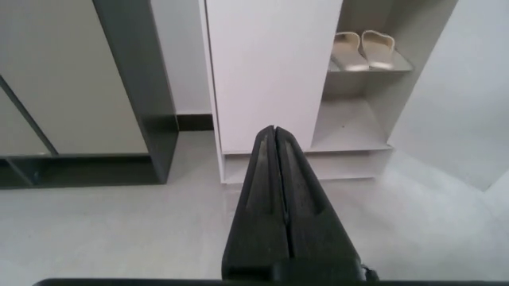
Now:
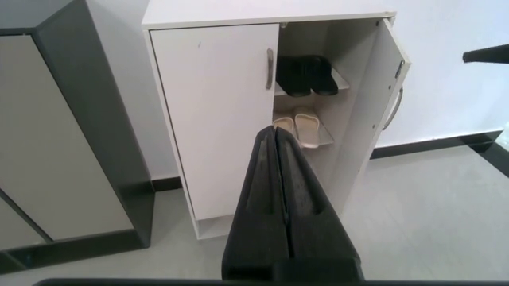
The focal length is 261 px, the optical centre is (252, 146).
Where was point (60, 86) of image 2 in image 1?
out of view
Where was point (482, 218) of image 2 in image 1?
out of view
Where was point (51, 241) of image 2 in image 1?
[56, 155]
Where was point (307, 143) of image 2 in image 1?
[380, 62]
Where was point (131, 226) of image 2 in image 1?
[146, 150]
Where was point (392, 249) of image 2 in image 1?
[475, 228]
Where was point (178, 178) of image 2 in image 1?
[207, 117]
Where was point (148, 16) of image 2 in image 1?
out of view
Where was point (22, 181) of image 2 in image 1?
[18, 56]
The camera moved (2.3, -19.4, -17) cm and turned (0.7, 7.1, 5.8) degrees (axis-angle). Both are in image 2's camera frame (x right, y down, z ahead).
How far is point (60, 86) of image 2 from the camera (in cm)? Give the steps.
In image 1: out of view, so can't triangulate
Depth ~ 47.6 cm
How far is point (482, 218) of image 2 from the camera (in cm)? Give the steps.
In image 1: out of view, so can't triangulate
Depth ~ 102.4 cm
